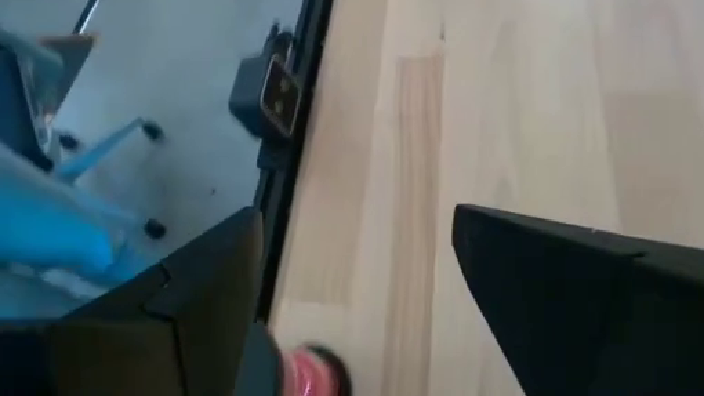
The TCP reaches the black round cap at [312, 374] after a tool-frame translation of 1.5 centimetres left, 12.5 centimetres down and 7.0 centimetres forward.
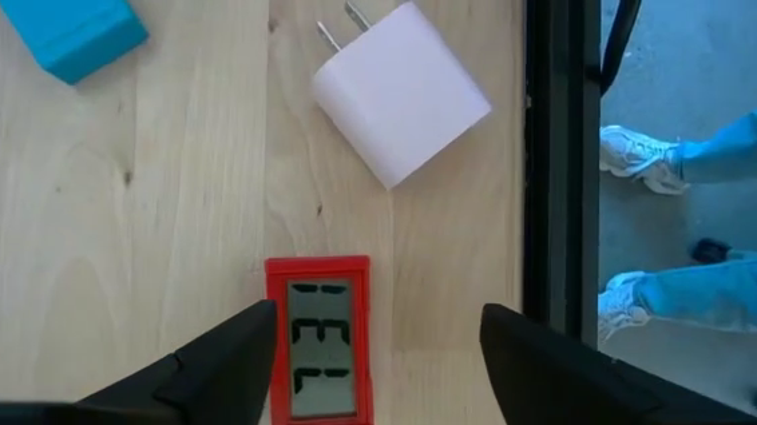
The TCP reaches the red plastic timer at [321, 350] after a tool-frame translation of 1.5 centimetres left, 2.8 centimetres down and 2.8 centimetres forward.
